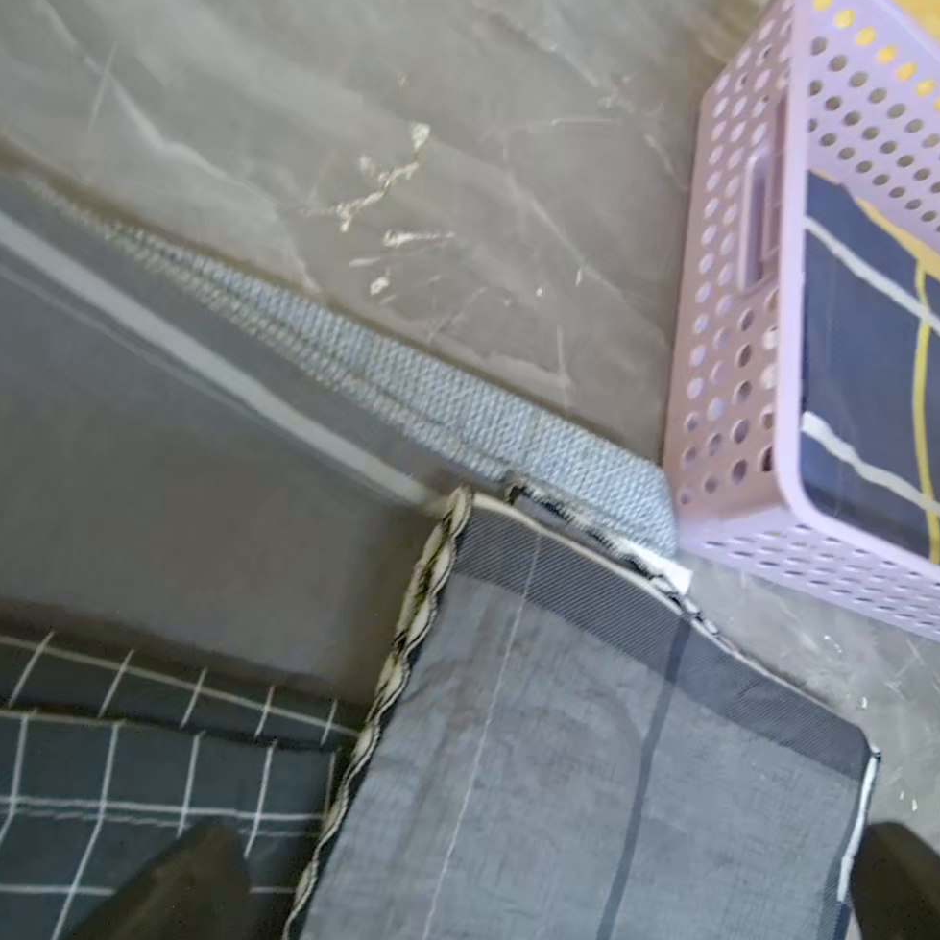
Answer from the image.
Measured along the approach axis, the fingertips are short of the grey cloth at (575, 907) by six centimetres.
Measured along the approach axis, the fingertips are short of the lilac perforated basket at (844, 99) by thirty-three centimetres.
Relative to the gripper, the grey cloth at (575, 907) is on the right.
Seen from the wrist camera, the lilac perforated basket is offset from the fingertips by sixteen centimetres to the right.
